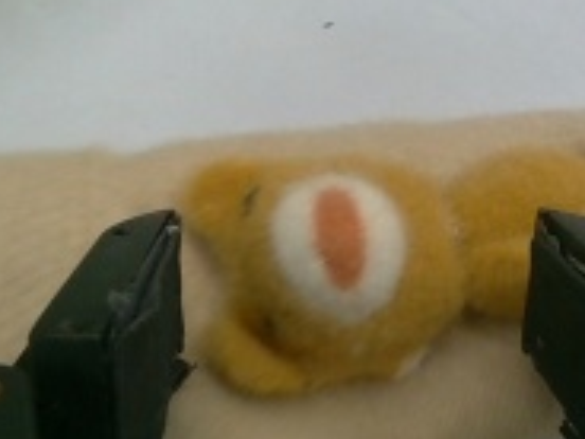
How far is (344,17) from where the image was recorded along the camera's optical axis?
0.559 ft

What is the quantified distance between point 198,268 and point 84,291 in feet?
0.08

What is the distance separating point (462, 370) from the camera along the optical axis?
97mm

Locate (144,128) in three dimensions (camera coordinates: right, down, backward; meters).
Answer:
(-0.032, -0.020, -0.151)

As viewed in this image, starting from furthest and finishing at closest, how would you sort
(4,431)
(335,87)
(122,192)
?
(335,87) > (122,192) > (4,431)

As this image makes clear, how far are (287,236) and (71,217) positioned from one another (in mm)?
35

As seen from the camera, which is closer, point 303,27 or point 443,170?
point 443,170

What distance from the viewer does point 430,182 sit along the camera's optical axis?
10.7 cm

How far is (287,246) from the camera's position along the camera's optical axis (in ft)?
0.32

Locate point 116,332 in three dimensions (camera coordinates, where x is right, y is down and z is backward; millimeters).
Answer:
(-17, 11, -68)

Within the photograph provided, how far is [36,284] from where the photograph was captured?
0.312ft

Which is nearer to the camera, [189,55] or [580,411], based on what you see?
[580,411]

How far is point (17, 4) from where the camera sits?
0.578ft

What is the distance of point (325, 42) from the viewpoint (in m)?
0.17

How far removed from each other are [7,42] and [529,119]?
123 millimetres

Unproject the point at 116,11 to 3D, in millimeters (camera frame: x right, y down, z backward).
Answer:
(-44, -52, -174)

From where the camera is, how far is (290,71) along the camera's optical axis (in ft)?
0.53

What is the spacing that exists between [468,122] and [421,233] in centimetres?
5.3

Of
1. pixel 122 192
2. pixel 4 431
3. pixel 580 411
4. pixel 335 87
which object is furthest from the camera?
pixel 335 87

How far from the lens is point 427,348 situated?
0.11 m

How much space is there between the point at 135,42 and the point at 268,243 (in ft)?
0.29

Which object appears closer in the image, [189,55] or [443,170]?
[443,170]
